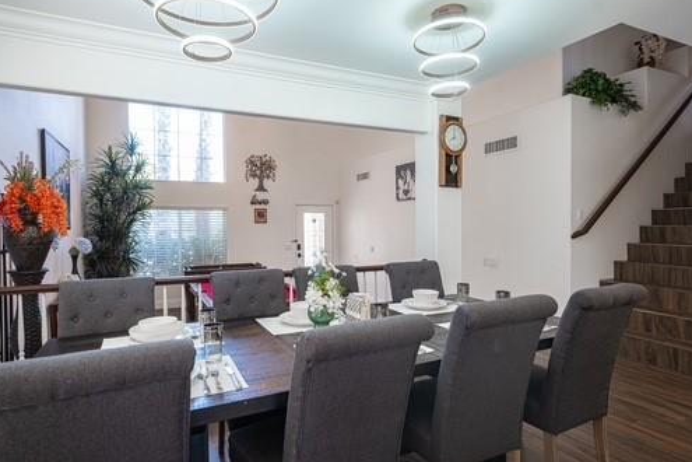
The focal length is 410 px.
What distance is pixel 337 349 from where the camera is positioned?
1.16 m

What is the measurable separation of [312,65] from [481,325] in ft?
8.18

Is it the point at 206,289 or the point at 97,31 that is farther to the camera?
the point at 206,289

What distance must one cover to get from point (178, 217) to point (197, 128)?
1638mm

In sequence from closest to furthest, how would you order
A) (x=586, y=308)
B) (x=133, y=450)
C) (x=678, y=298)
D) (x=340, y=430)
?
(x=133, y=450)
(x=340, y=430)
(x=586, y=308)
(x=678, y=298)

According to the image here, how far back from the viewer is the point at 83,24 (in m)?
2.45

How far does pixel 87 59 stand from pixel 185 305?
6.83 ft

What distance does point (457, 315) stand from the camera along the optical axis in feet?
4.77

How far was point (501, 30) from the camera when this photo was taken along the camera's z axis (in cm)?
275

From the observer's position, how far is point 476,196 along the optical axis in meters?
5.37

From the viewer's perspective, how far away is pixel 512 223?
4961mm

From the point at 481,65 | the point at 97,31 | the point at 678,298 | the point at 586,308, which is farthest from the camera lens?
the point at 678,298

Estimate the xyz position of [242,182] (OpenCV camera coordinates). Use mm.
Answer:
(-1918, -886, 7426)

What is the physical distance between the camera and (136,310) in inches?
86.1

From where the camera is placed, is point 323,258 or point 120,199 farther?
point 120,199

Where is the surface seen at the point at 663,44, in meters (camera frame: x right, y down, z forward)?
(3.81, -2.25, 5.12)

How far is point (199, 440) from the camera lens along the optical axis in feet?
4.94

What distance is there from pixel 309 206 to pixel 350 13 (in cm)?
561

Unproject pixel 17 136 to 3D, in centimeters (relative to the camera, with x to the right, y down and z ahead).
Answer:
(-255, -73, 305)

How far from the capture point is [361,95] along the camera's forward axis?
138 inches

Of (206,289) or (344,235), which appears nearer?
(206,289)

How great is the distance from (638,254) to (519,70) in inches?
98.5

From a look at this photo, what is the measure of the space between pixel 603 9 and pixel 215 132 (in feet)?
20.3
